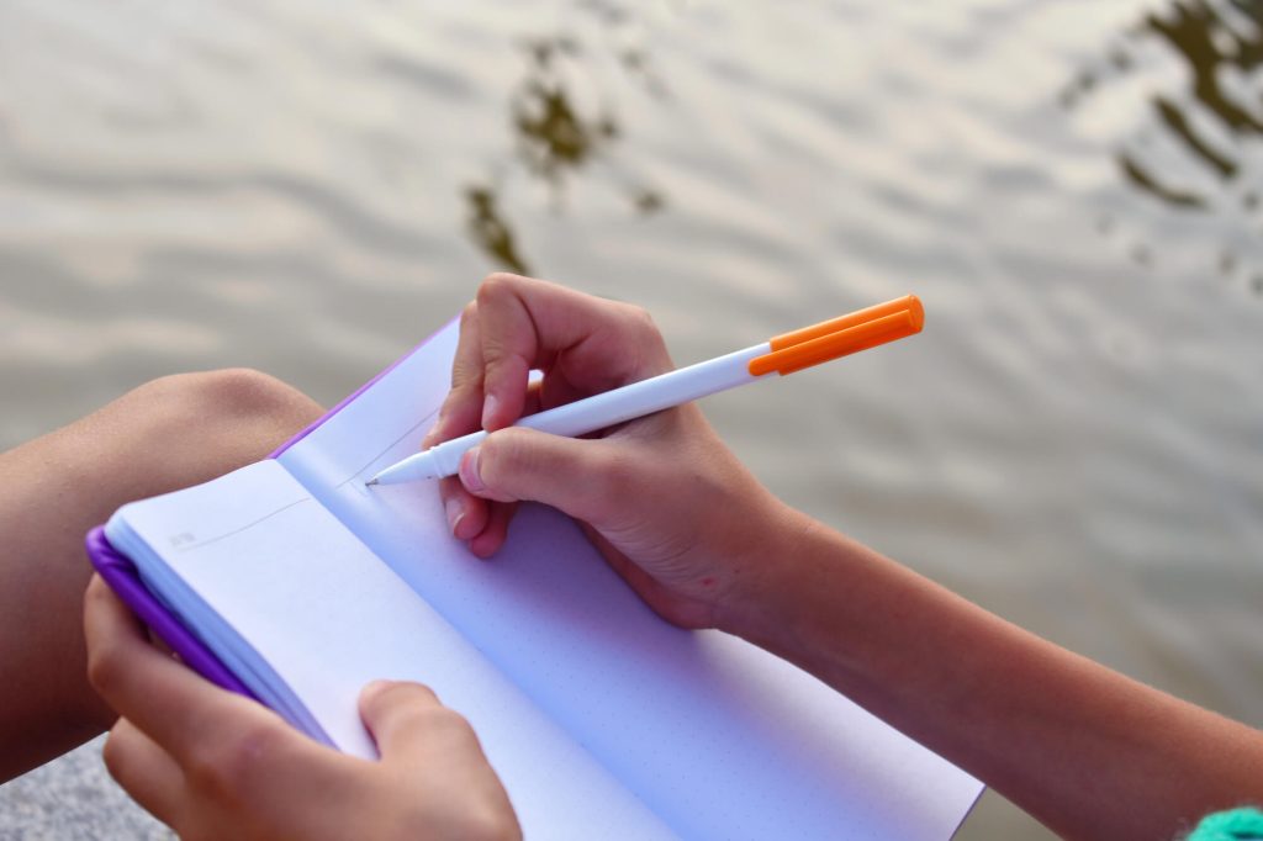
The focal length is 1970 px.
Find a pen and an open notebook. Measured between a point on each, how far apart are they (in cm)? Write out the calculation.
Pen: at (686, 382), depth ≈ 49.5 cm
Open notebook: at (506, 645), depth ≈ 48.6 cm
Gap across the image ≈ 7.9 cm
Depth gap = 49.5 - 48.6 = 0.9 cm
Total distance = √(gap across the image² + depth gap²) = √(7.9² + 0.9²) = 8.0 cm
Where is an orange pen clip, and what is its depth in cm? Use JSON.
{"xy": [841, 336], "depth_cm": 47.3}
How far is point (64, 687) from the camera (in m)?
0.486
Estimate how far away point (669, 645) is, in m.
0.516
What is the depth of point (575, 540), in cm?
53.4
